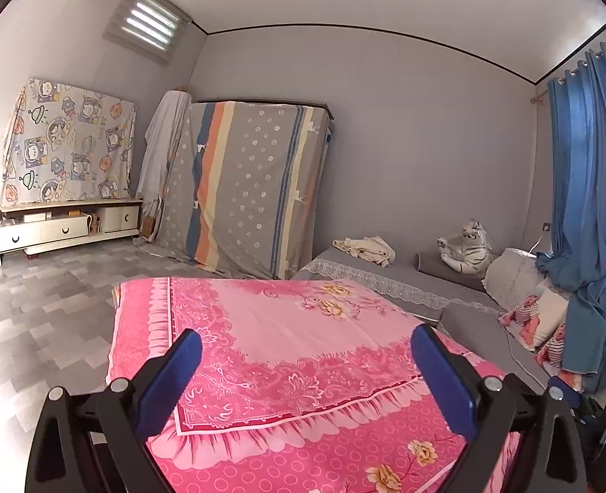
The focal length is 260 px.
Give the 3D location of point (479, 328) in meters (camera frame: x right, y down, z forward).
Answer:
(0.908, 0.412, 1.078)

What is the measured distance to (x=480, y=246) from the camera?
6.593 feet

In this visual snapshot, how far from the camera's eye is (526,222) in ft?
6.592

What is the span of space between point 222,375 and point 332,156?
2445mm

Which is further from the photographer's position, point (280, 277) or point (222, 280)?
point (280, 277)

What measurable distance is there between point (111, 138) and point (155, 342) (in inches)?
107.98

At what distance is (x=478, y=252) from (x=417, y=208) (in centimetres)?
73.4

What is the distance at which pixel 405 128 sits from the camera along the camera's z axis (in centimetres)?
226.8

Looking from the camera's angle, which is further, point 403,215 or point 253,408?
point 403,215

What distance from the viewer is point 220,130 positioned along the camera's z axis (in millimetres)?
2249

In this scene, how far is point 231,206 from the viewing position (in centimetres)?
229.6

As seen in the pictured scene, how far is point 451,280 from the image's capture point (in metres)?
2.018

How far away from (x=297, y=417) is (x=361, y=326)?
35.0 cm

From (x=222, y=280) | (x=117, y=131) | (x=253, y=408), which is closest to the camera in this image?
(x=253, y=408)

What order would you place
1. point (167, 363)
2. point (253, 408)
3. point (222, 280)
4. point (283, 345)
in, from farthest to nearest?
point (222, 280), point (283, 345), point (253, 408), point (167, 363)

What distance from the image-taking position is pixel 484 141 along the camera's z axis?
205.1 cm

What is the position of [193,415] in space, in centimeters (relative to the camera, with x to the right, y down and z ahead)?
(-13.6, 20.4, 25.0)

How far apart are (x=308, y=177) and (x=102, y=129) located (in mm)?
2186

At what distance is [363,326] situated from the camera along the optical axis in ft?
1.984

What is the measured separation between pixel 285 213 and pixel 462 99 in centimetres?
221.1

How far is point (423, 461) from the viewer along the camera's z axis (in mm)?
218

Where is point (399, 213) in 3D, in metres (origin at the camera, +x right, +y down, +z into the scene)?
(0.923, -0.324, 2.389)

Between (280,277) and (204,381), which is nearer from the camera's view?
(204,381)
